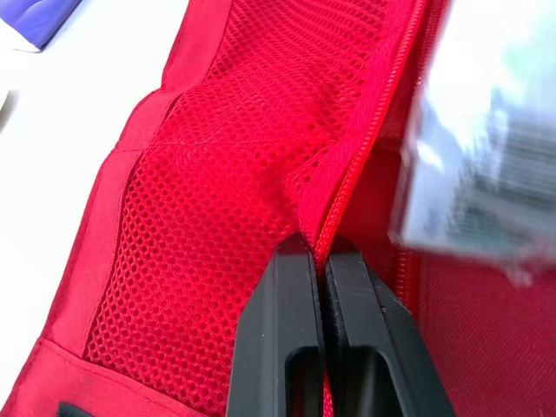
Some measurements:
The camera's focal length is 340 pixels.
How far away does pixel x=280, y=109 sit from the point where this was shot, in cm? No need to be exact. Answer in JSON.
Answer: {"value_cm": 12}
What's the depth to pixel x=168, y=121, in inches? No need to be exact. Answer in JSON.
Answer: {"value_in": 6}
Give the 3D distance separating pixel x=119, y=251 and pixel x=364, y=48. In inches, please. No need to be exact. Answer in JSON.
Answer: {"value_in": 4}
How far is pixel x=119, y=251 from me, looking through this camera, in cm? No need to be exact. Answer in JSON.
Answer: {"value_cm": 13}
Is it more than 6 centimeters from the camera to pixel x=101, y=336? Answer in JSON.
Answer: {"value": true}
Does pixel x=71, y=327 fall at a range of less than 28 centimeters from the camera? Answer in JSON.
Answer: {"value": true}
